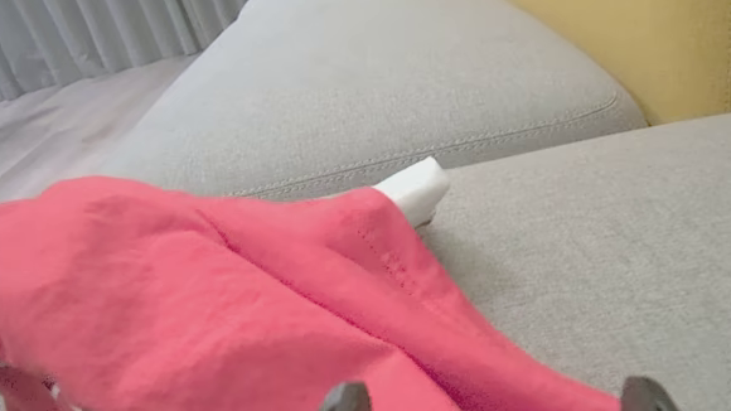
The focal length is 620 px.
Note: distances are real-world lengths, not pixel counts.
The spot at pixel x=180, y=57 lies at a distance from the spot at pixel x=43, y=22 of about 655 millimetres.
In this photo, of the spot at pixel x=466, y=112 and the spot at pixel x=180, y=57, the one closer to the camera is the spot at pixel x=466, y=112.
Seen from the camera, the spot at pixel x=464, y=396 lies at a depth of 164 millimetres.
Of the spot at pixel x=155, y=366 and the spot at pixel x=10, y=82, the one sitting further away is the spot at pixel x=10, y=82.
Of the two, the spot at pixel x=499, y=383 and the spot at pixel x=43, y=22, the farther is the spot at pixel x=43, y=22.
